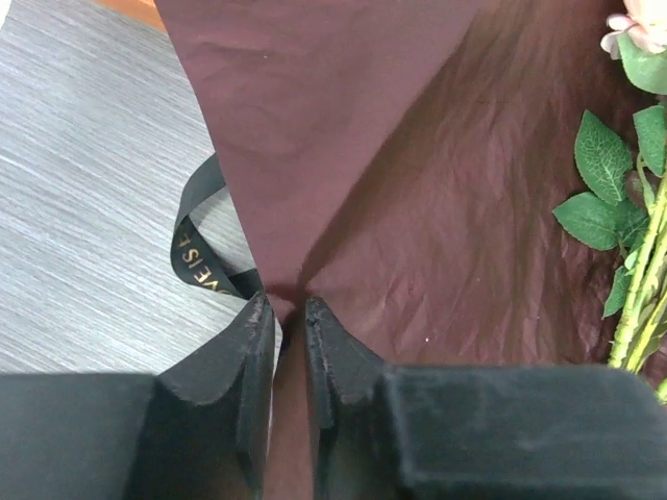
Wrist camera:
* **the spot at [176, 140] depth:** 26.9 cm.
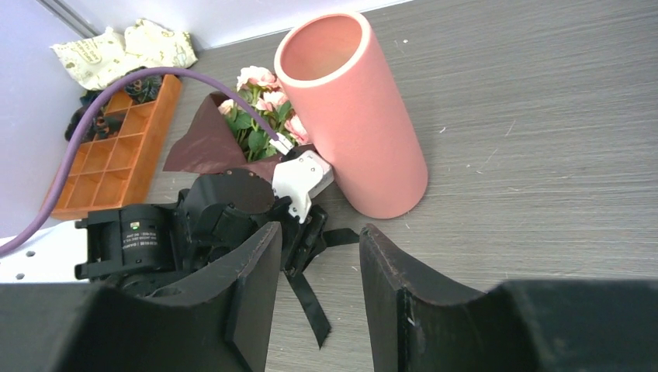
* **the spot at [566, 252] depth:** 38.9 cm.
